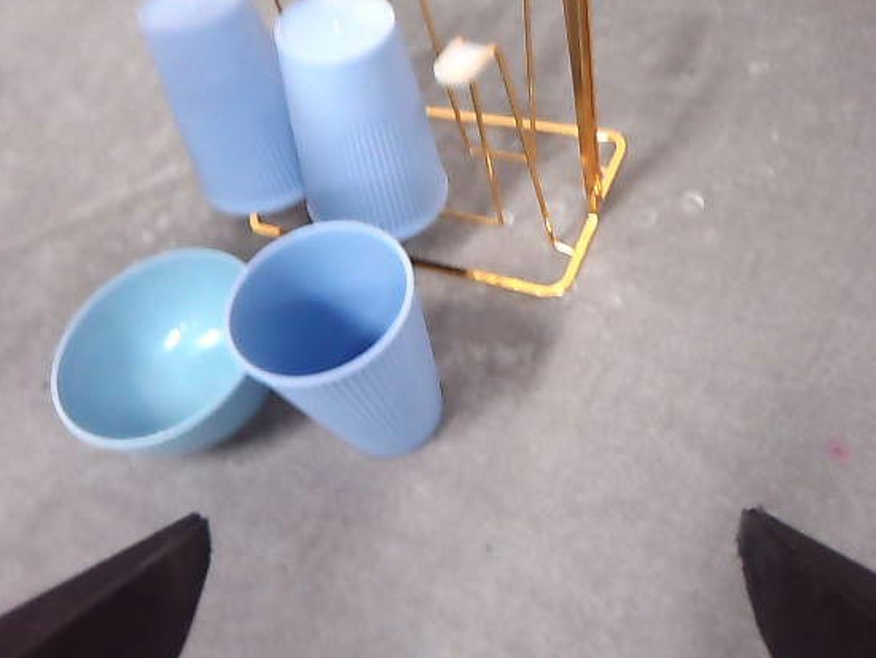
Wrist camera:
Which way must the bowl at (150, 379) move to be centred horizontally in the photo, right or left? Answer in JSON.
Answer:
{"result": "right"}
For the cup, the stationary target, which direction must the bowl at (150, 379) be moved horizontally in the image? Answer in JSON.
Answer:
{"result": "right"}
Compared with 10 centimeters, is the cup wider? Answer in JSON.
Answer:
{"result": false}
